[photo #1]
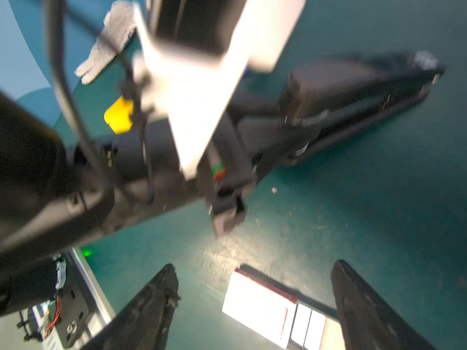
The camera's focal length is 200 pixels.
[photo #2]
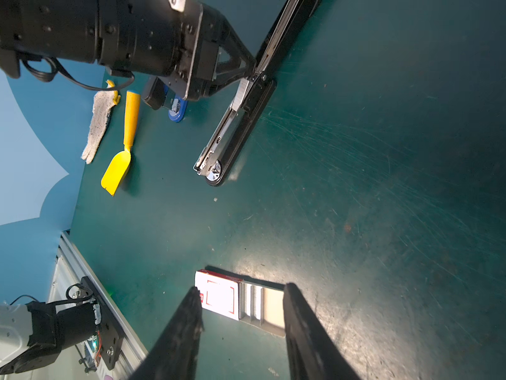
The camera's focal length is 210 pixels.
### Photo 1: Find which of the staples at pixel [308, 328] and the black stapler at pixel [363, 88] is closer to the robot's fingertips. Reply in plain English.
Of the two candidates, the staples at pixel [308, 328] and the black stapler at pixel [363, 88], the one nearest the TCP is the black stapler.

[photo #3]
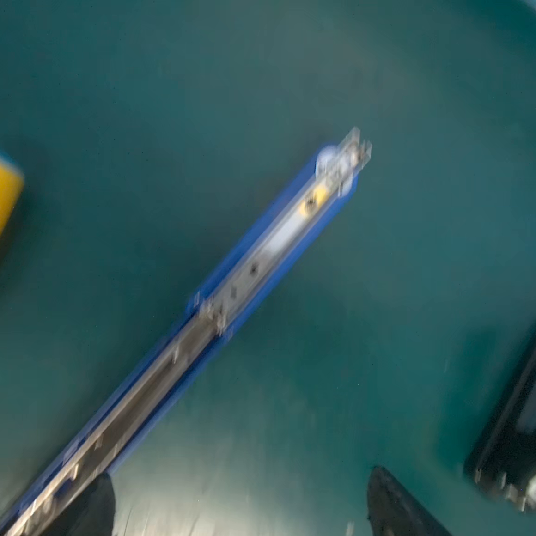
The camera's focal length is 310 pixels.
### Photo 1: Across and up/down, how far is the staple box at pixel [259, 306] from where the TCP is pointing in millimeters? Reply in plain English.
In the plane at right angles to the fingers, the tool must move to align with the staple box at pixel [259, 306] by 10 millimetres to the right and 119 millimetres down.

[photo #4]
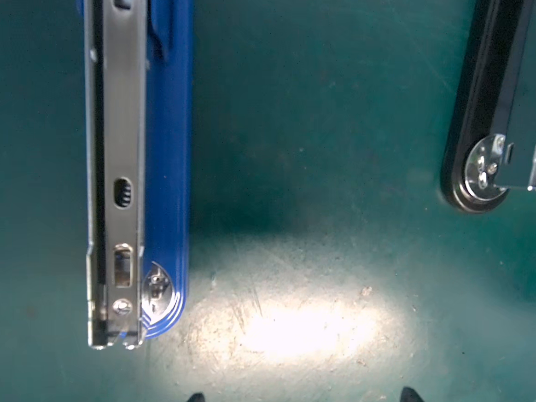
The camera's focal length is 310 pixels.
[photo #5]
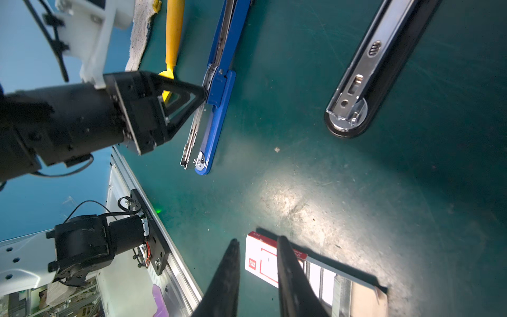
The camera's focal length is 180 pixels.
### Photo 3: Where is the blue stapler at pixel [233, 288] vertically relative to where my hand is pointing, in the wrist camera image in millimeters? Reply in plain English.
In the gripper frame, the vertical correction needed to align with the blue stapler at pixel [233, 288] is 10 millimetres up.

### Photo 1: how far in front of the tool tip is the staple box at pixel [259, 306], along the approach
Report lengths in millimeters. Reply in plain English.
Projected onto the approach axis, the distance from the fingertips to the staple box at pixel [259, 306] comes to 50 millimetres.

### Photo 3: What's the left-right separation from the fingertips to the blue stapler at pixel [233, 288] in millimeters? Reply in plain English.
The TCP must translate sideways to align with the blue stapler at pixel [233, 288], by 2 millimetres to the left.

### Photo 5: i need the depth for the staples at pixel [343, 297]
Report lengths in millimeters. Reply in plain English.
The depth of the staples at pixel [343, 297] is 156 millimetres.

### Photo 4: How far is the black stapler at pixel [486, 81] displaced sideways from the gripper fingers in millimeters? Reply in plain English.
The horizontal offset in the image from the tool tip to the black stapler at pixel [486, 81] is 84 millimetres to the right.

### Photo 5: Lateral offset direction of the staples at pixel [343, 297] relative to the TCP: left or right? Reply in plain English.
The side of the gripper that the staples at pixel [343, 297] is on is the right.

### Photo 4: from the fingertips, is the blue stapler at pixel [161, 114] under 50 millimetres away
No.

